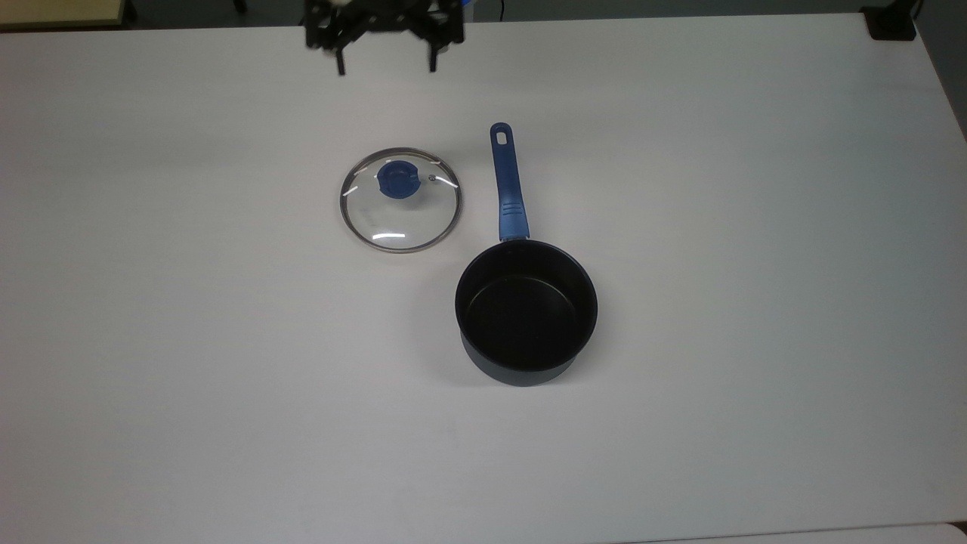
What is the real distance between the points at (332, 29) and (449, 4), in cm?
12.0
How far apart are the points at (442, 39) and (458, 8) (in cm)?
4.5
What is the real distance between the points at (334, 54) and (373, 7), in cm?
10.3
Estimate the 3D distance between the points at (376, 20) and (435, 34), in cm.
6.5
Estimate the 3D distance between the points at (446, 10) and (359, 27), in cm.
8.1
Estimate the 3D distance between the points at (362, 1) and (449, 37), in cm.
11.6
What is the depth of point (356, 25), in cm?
61.7
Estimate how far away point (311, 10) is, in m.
0.598
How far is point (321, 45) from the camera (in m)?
0.648
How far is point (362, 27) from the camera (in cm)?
61.9
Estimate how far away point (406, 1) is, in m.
0.576
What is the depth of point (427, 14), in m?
0.650
